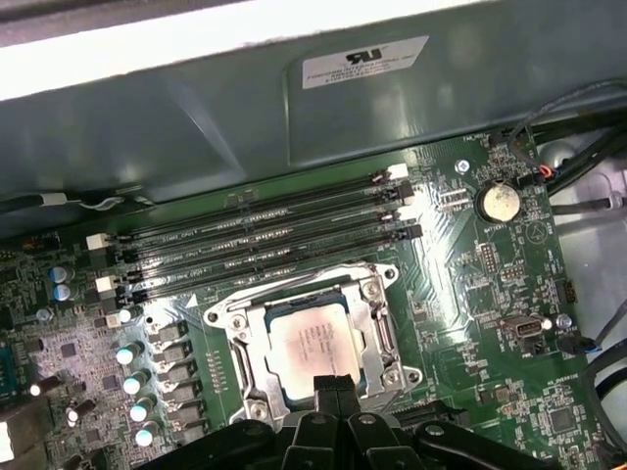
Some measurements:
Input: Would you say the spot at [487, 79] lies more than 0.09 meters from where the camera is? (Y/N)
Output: Y
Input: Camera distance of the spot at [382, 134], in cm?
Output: 17.6 centimeters
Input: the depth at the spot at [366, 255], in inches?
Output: 8.1 inches
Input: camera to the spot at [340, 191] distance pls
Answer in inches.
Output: 7.9 inches
